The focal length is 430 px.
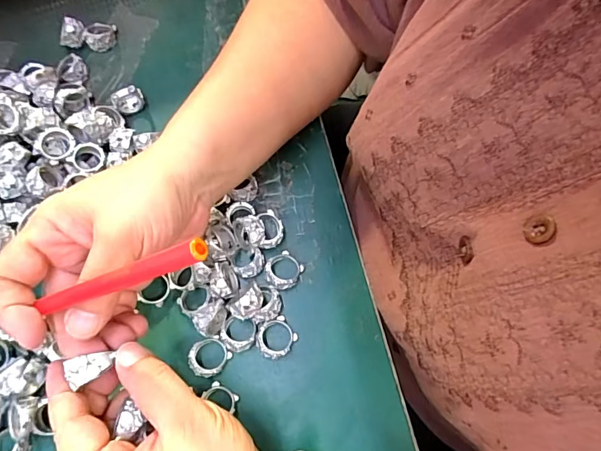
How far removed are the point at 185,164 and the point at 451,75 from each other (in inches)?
5.63

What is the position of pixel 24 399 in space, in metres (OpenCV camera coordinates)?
(-0.170, 0.107, 0.268)

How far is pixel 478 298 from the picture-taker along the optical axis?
197 mm

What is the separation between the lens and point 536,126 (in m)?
0.182

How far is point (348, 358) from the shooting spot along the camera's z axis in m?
0.290

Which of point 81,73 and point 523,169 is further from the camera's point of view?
point 81,73

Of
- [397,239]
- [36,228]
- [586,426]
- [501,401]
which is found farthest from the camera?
[397,239]

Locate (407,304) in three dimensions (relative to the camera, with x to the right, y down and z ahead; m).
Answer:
(0.063, 0.047, 0.255)

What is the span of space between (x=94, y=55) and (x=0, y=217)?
0.158 metres

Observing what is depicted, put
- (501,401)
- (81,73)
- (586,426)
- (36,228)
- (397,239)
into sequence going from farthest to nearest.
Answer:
(81,73) → (397,239) → (36,228) → (501,401) → (586,426)

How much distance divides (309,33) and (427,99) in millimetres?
114

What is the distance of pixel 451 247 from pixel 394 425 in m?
0.128

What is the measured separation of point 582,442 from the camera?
16.5 centimetres

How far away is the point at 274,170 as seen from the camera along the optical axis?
33.1cm

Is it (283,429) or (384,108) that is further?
(283,429)

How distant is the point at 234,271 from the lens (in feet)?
0.994

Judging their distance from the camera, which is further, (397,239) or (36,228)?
(397,239)

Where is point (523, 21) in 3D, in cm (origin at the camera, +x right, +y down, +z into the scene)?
(9.2, -8.4, 17.9)

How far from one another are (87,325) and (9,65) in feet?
0.924

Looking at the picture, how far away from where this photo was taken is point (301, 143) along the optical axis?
339 millimetres

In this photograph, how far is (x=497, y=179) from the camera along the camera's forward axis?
198mm

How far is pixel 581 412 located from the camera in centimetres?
16.3

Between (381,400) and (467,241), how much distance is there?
0.428 ft
